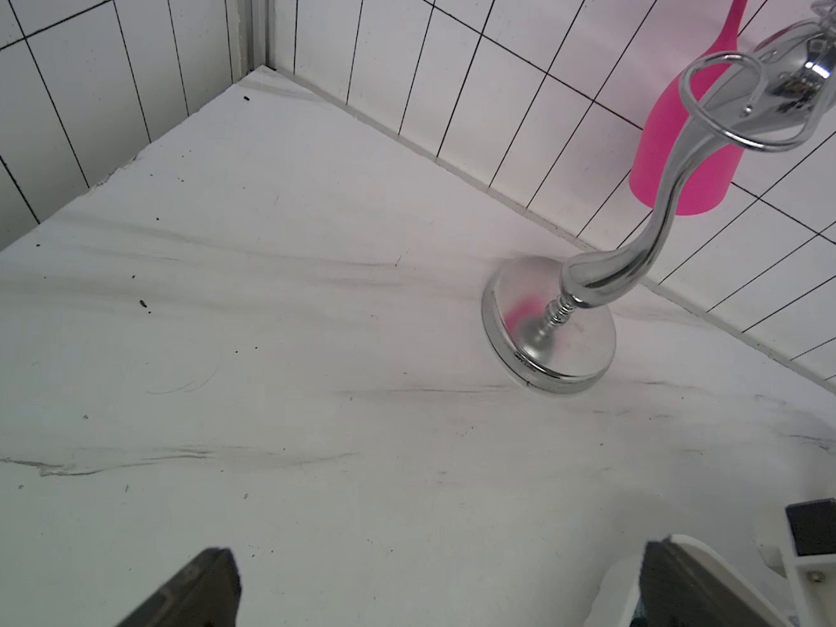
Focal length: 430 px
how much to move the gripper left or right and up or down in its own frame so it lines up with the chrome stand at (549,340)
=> Shift 12.1 cm right and 11.6 cm down.
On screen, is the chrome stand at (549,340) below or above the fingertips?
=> The chrome stand at (549,340) appears above the fingertips in the image.
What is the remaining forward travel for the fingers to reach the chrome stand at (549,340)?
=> About 30.1 cm along the axis.
